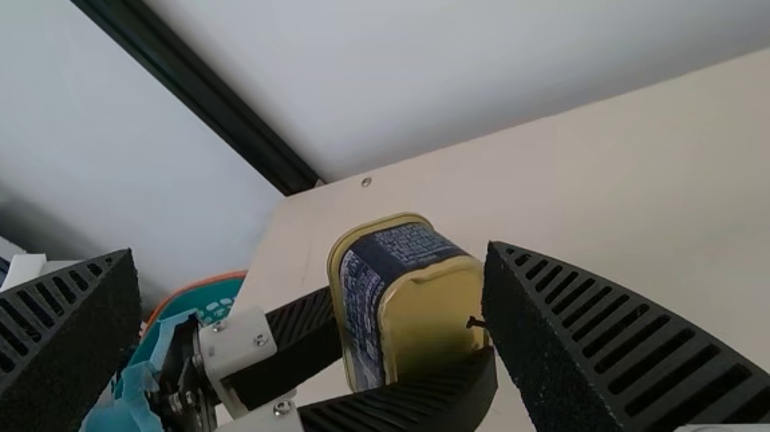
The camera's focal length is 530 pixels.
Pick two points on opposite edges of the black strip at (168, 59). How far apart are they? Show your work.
Physical size ≈ 5.2 cm
Edge pixels: (154, 75), (184, 43)
Size in pixels = sqrt((184 - 154)^2 + (75 - 43)^2) = 44 px
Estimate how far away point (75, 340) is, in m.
0.094
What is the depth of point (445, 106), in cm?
58.7
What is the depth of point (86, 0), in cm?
55.8
